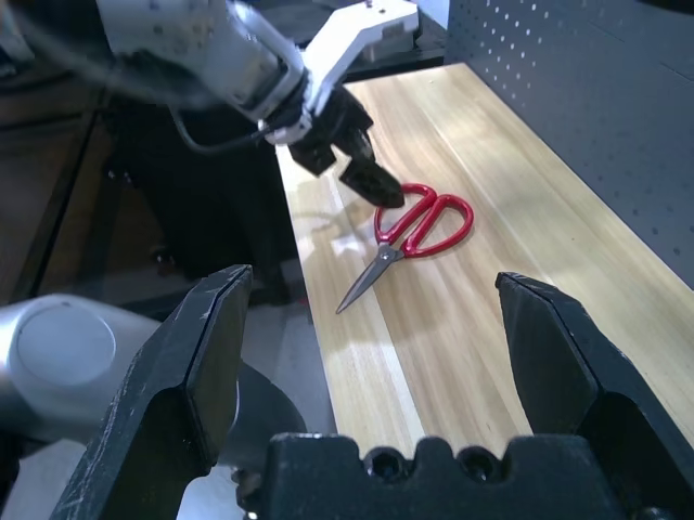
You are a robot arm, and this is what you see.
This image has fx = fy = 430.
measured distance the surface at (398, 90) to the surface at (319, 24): 427 millimeters
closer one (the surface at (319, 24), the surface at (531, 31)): the surface at (531, 31)
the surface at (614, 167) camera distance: 375 millimeters
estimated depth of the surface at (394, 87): 575 millimeters
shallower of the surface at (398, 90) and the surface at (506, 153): the surface at (506, 153)
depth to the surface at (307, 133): 318 millimeters
